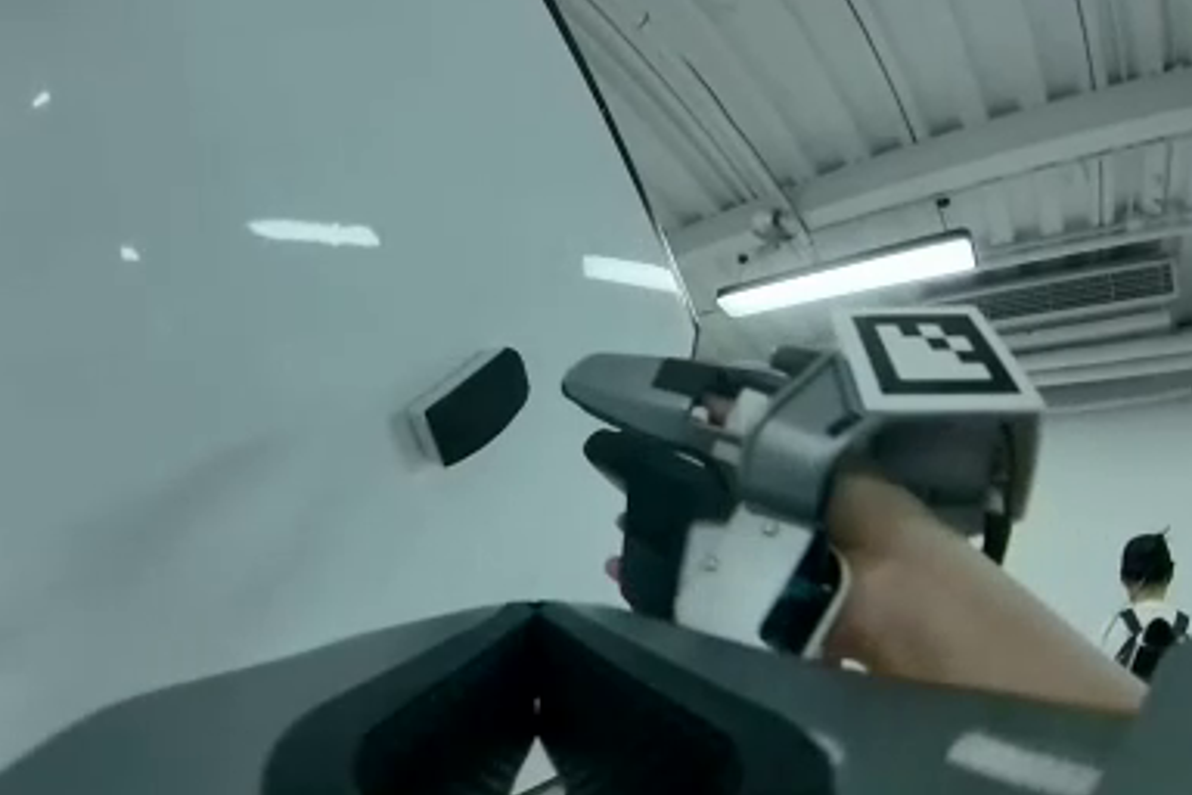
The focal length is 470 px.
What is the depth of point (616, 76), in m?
1.569
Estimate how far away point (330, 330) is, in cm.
26.9
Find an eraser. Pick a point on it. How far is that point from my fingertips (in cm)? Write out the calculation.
Where the fingertips would meet: at (576, 594), depth ≈ 11.0 cm
Eraser: at (473, 411), depth ≈ 34.6 cm
Ahead = object depth - fingertip depth = 34.6 - 11.0 = 23.6 cm
Right of the fingertips ≈ -6.1 cm
Down from the fingertips ≈ -2.9 cm
Straight-line distance = √(ahead² + right² + down²) = √(23.6² + (-6.1)² + (-2.9)²) = 24.5 cm
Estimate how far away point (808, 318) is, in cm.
218.8
